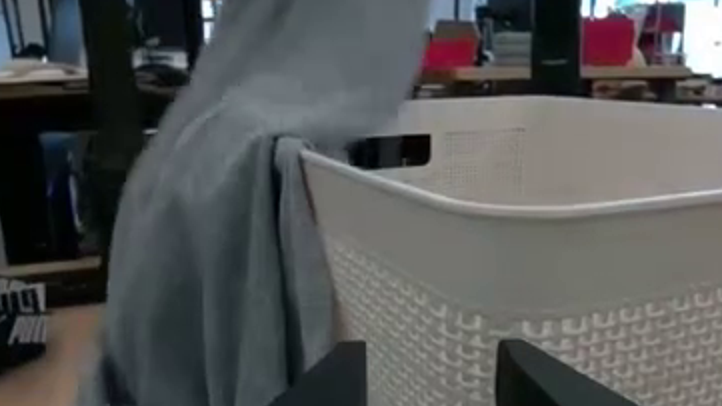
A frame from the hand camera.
What is the depth value of the surface at 531,197? Use a full sentence.

The range from the camera to the surface at 531,197 is 54.4 cm.

Give the depth of the surface at 383,197 relative to the camera. Use a full sentence.

The distance from the camera to the surface at 383,197 is 17.2 cm.

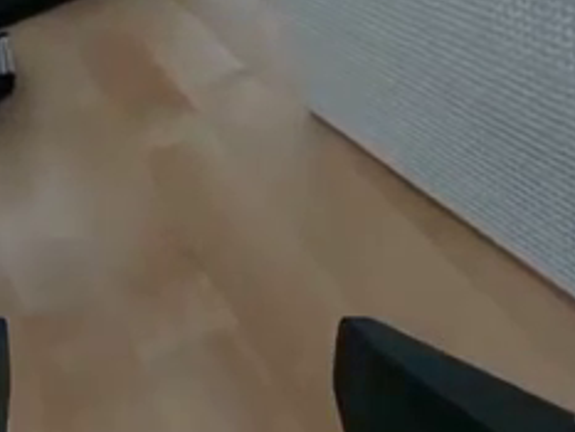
What is the depth value of the surface at 314,255? Use a full sentence.

The range from the camera to the surface at 314,255 is 37.3 cm.

Give the depth of the surface at 114,178 relative to the camera. Use a full sentence.

The distance from the camera to the surface at 114,178 is 45.1 cm.

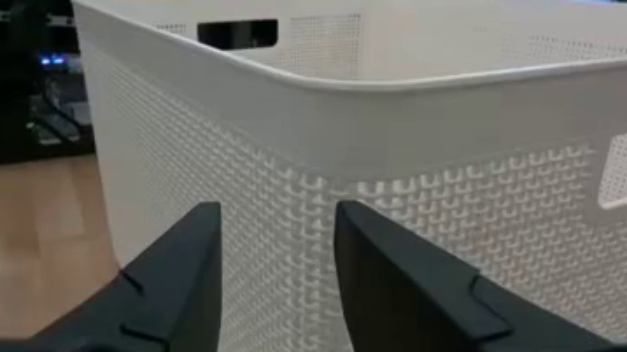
What is the depth value of the surface at 517,98? Use a full sentence.

The range from the camera to the surface at 517,98 is 15.0 cm.

Give the depth of the surface at 403,144 relative to the camera. Use a full sentence.

The distance from the camera to the surface at 403,144 is 13.9 cm.

